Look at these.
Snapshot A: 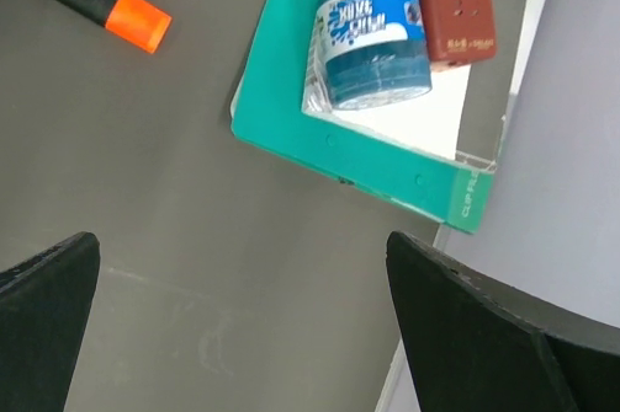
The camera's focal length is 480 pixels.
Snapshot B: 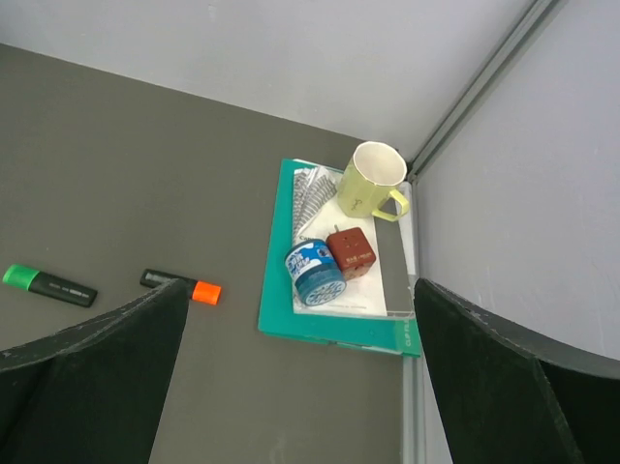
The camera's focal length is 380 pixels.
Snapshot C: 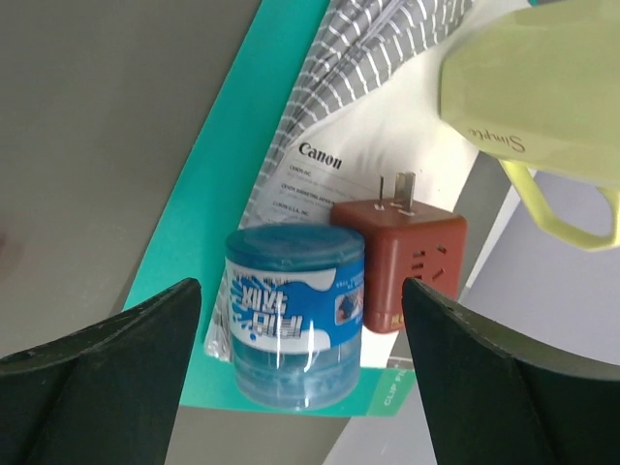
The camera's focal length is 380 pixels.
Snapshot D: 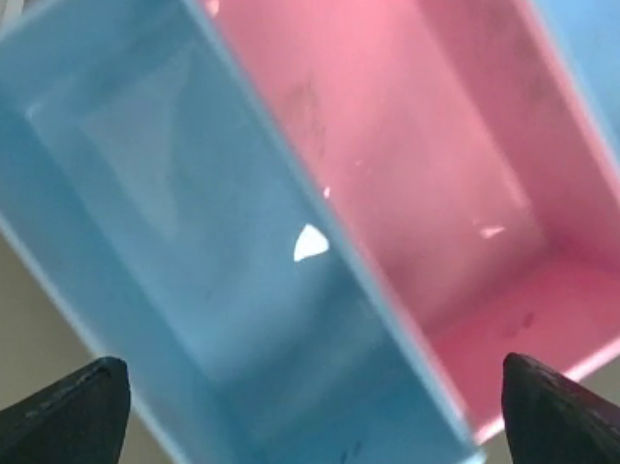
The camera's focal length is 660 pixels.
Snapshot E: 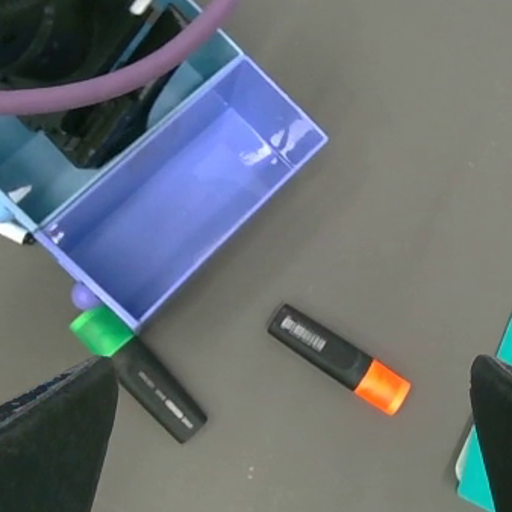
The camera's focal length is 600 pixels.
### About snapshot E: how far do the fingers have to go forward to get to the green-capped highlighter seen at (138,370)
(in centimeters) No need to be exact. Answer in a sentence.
Measured along the approach axis, the fingertips are short of the green-capped highlighter seen at (138,370) by 12 centimeters.

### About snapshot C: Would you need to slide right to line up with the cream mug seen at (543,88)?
yes

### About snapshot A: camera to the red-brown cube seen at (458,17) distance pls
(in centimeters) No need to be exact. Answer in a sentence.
Measured from the camera, the red-brown cube seen at (458,17) is 31 centimeters away.

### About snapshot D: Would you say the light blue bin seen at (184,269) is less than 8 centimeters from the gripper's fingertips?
no

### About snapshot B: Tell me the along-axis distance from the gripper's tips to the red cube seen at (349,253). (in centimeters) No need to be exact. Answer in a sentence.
The forward offset of the red cube seen at (349,253) from the gripper's fingertips along the approach axis is 24 centimeters.

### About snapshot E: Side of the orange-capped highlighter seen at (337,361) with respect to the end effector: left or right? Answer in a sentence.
To reach the orange-capped highlighter seen at (337,361), the hand has to go right.

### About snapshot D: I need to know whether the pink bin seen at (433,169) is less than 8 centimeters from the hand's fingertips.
no

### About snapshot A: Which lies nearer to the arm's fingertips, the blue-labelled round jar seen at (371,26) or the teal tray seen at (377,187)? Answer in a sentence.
If you compare the blue-labelled round jar seen at (371,26) and the teal tray seen at (377,187), the one nearest the gripper jaws is the blue-labelled round jar.

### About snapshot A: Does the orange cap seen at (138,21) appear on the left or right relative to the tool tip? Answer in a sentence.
Horizontally, the orange cap seen at (138,21) is offset from the gripper to the left.

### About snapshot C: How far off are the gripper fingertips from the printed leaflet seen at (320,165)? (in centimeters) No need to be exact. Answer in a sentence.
The printed leaflet seen at (320,165) is located 8 centimeters from the end effector's fingertips.

